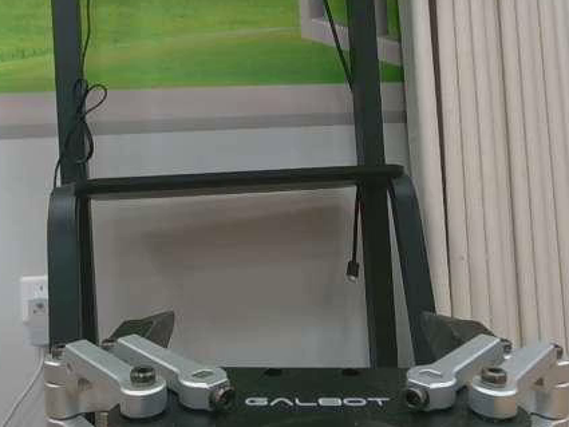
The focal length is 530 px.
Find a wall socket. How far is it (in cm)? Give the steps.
Pixel: (34, 285)
Edges: (33, 276), (35, 346)
Span in pixels = sqrt((35 - 33)**2 + (346 - 276)**2) = 70 px
Real span ~ 12.4 cm
Distance from the camera = focal length * real span / span in pixels = 530 * 12.4 / 70 = 93.9 cm
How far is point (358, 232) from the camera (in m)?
0.992
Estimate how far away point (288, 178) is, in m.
0.749
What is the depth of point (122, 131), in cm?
98.6
